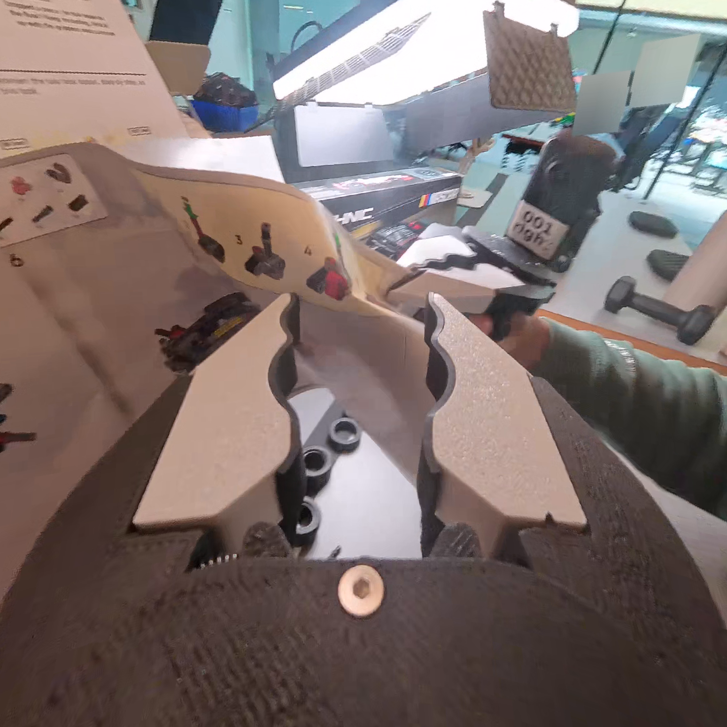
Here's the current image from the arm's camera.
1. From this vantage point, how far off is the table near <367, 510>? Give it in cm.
43.2 cm
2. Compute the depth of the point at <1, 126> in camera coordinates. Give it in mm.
178 mm
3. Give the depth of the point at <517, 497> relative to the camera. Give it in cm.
6.8 cm
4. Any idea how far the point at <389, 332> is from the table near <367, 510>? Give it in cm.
32.9 cm
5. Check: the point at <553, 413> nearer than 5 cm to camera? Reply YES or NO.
NO
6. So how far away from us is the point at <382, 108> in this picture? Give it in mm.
534 mm
